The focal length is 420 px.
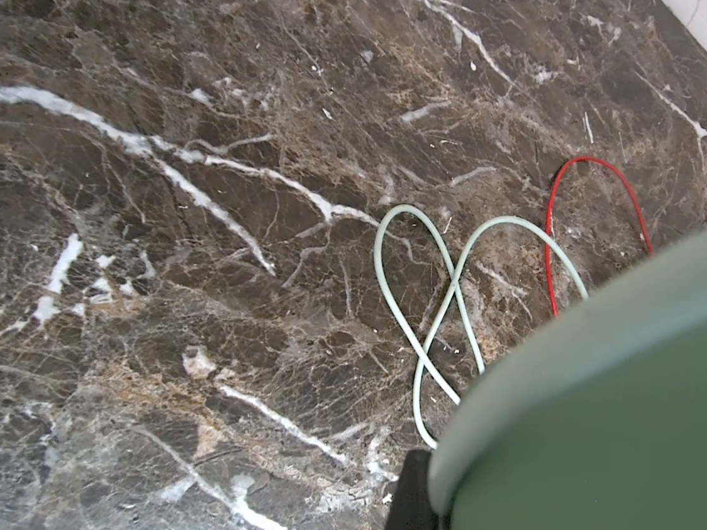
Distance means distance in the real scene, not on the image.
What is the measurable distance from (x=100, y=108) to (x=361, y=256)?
150 millimetres

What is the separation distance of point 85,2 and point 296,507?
27.0 cm

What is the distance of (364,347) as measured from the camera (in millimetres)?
265

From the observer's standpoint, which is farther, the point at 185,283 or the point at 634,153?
the point at 634,153

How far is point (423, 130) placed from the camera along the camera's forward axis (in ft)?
0.939

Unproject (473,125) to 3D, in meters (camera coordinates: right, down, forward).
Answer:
(0.090, -0.097, 0.297)

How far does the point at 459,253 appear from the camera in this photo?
0.937 feet

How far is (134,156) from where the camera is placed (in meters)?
0.244

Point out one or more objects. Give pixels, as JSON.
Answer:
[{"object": "thin red cable", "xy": [590, 160]}, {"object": "pale green cable", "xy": [455, 287]}]

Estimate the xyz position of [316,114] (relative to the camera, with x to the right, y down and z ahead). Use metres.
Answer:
(-0.020, -0.088, 0.268)

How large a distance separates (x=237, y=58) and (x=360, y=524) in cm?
26.1

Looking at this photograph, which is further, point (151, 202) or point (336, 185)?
point (336, 185)

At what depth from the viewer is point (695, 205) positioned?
0.356m

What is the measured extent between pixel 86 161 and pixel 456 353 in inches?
8.93

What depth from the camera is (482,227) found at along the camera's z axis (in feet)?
0.948

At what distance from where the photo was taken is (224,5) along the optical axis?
0.853 feet

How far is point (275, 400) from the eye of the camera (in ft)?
0.821

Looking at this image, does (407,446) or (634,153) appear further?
(634,153)
